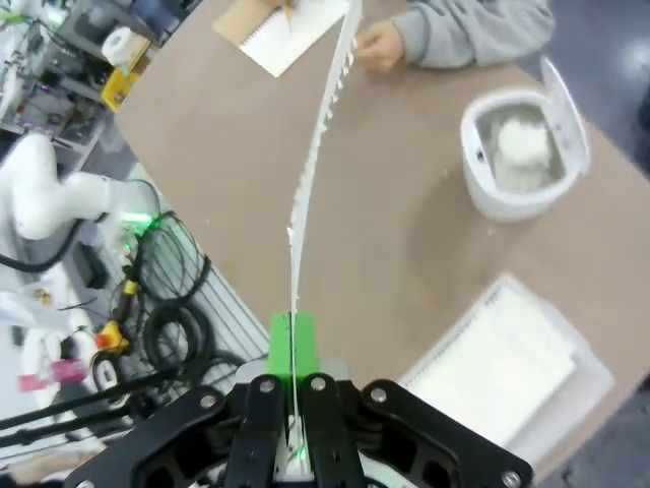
[request] In three-dimensional space, how far apart are pixel <140, 311> and pixel <599, 150> in m?
[reply] 1.050
[request] Work out how far pixel <599, 150> is from the camera's viewpoint. In m, please.
[reply] 0.424
[request] How far does the camera sit from pixel <68, 294> in m?
[reply] 0.965
[request] how far away is pixel <271, 253> from the camera in this shot
In m, please.
[reply] 0.608
[request] Which one is farther, camera-wise: pixel <533, 143> or pixel <109, 299>?
[reply] pixel <109, 299>
[request] What's the z-distance of pixel <140, 311> from the camera in m?
[reply] 0.884
[request] Calculate the distance from pixel <533, 143> to pixel <109, 299>. In m, please.
[reply] 1.096
